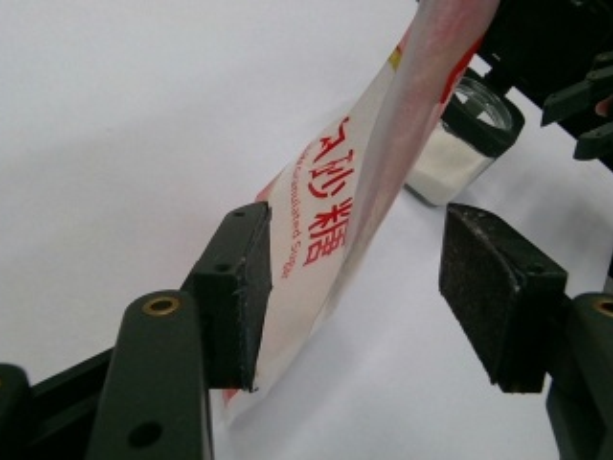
The photo places the spot at x=244, y=326 at a depth of eighty millimetres.
From the viewpoint of this photo, the spot at x=476, y=227 is ninety-one millimetres away.
Looking at the spot at x=445, y=338 and the spot at x=248, y=83, the one further back is the spot at x=248, y=83.
Depth-wise, the spot at x=447, y=347 exceeds the spot at x=52, y=303 by eighty-four millimetres.
